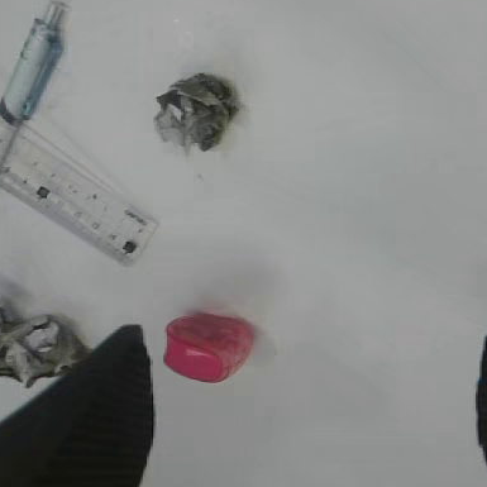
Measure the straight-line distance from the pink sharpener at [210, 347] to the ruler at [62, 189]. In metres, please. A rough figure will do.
0.11 m.
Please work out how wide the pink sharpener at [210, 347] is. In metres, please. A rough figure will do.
0.04 m.
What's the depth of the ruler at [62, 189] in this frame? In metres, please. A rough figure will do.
0.32 m.
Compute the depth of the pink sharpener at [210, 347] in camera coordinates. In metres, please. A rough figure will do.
0.29 m.
